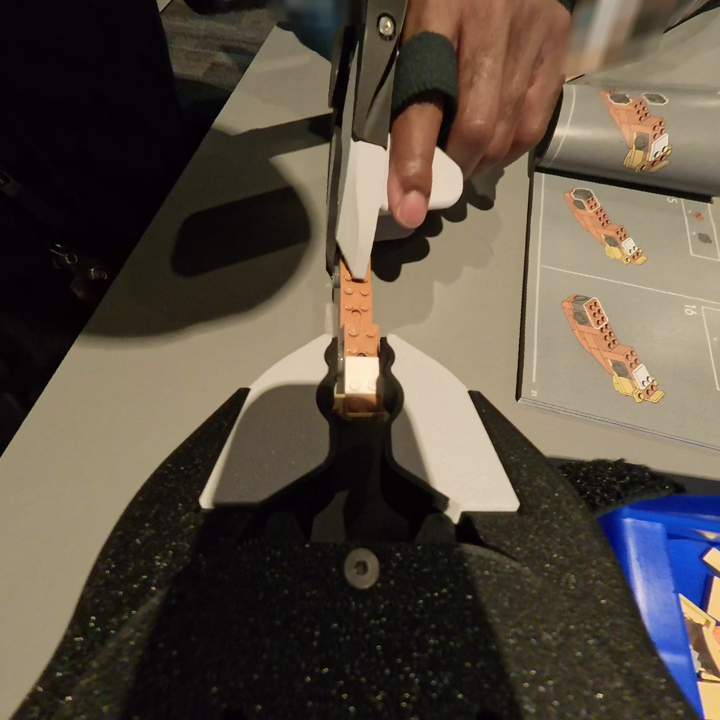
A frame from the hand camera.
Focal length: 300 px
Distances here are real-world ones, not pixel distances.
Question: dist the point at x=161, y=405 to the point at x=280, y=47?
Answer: 355 millimeters

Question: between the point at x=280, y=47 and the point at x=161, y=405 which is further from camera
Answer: the point at x=280, y=47

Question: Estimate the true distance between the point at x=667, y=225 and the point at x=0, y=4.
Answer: 380 millimeters

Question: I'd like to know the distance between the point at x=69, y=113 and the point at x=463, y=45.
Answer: 211 millimeters

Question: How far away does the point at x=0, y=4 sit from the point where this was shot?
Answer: 131 millimeters

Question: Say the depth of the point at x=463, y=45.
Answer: 130 millimeters

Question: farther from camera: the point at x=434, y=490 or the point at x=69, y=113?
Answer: the point at x=69, y=113

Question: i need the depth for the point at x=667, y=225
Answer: 208 millimeters

